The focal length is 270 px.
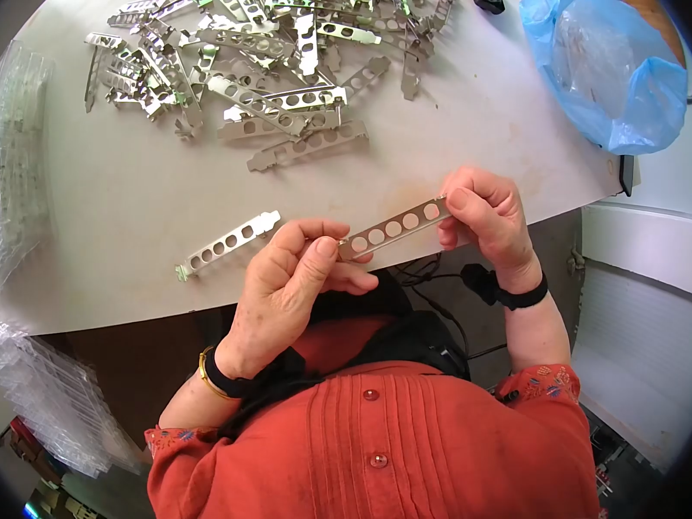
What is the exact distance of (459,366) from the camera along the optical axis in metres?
0.315

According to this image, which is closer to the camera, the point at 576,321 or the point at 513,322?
the point at 513,322

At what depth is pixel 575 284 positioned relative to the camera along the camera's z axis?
1175 mm

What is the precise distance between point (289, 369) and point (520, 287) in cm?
26.6

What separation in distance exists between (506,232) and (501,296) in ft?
0.398

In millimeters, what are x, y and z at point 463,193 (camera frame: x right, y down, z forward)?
(92, -50, 187)

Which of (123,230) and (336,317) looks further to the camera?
(336,317)

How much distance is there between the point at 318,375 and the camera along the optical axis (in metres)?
0.293

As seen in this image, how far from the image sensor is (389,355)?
320mm

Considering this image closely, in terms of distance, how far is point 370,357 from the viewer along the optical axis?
319mm

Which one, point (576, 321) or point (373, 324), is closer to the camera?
point (373, 324)

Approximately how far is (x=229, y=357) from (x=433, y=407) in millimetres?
179

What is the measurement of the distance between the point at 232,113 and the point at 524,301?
36.8 cm

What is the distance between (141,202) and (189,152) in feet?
0.267

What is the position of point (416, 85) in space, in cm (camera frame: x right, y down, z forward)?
(7.9, -18.5, 23.4)

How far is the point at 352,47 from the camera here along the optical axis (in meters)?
0.215

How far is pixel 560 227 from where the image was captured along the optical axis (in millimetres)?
1124

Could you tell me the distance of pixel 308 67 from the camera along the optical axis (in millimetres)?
196

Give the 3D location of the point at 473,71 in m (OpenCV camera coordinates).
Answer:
(0.161, -0.226, 0.237)

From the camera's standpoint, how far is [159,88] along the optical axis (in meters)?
0.192

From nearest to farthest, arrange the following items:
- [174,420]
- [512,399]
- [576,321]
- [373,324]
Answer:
[174,420] → [512,399] → [373,324] → [576,321]

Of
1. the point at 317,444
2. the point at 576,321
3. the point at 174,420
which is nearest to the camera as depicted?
the point at 317,444

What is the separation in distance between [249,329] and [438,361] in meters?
0.237
